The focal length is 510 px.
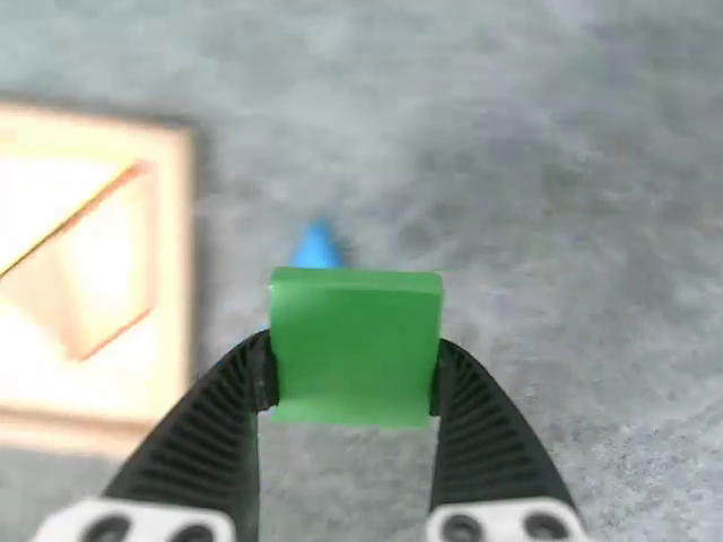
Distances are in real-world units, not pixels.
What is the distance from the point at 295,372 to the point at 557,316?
10.9cm

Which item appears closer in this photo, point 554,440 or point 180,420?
point 180,420

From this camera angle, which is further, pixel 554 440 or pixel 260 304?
pixel 554 440

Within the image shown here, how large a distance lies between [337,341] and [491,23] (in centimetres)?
10.2

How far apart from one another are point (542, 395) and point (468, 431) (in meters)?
0.12

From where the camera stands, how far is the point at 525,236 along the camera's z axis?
0.569 feet

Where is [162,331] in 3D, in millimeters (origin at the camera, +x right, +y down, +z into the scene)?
(-70, 24, 185)

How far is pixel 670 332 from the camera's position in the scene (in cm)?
18.8

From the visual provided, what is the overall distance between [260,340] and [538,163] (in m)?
0.10

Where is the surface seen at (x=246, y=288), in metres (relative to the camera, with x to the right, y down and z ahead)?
(-0.039, 0.008, 0.180)

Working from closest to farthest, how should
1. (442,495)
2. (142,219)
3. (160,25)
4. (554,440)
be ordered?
1. (442,495)
2. (160,25)
3. (142,219)
4. (554,440)

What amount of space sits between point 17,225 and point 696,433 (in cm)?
26.3

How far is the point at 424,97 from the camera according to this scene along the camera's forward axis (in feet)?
0.51

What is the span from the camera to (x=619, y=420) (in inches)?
8.01

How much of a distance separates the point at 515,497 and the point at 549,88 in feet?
0.40

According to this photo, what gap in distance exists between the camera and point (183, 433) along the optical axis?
91mm

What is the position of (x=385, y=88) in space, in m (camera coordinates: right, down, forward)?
(0.009, -0.053, 0.155)

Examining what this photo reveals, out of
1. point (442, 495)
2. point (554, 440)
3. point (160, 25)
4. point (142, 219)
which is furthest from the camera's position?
point (554, 440)

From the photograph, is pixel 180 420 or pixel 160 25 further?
pixel 160 25

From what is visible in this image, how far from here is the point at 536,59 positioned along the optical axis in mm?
152

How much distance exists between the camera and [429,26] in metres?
0.15

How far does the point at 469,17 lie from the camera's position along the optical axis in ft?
0.48

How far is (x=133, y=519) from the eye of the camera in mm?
72
